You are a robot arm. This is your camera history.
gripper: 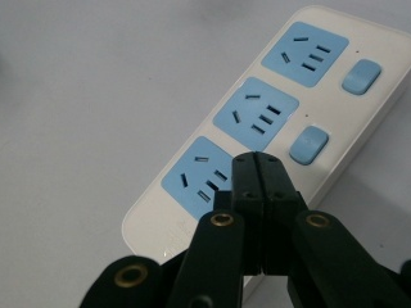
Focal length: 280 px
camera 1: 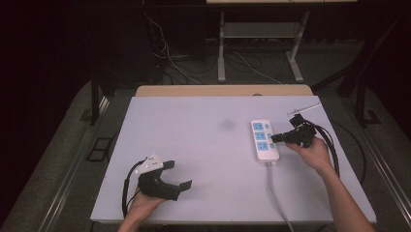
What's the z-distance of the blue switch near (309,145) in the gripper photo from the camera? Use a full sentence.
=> From where the picture was taken, the blue switch near (309,145) in the gripper photo is about 12.6 cm away.
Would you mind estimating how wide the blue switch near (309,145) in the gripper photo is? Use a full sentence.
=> The true width of the blue switch near (309,145) in the gripper photo is 1.2 cm.
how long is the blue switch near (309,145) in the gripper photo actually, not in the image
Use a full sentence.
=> The physical length of the blue switch near (309,145) in the gripper photo comes to roughly 1.8 cm.
